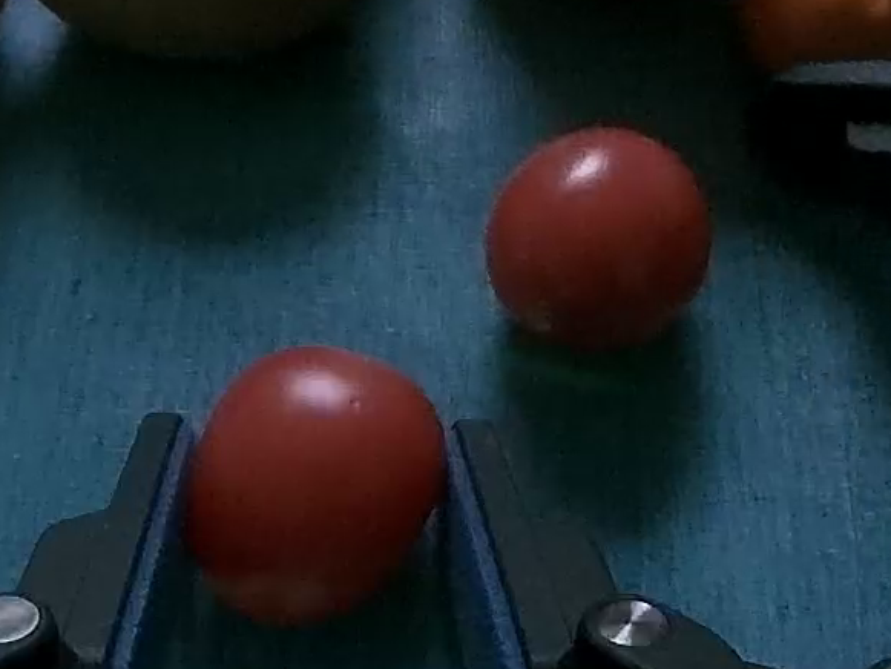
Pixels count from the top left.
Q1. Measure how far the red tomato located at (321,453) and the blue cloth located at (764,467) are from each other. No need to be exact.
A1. 0.07 metres

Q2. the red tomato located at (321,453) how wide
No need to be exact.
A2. 0.03 metres

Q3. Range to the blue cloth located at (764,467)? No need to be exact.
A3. 0.12 metres

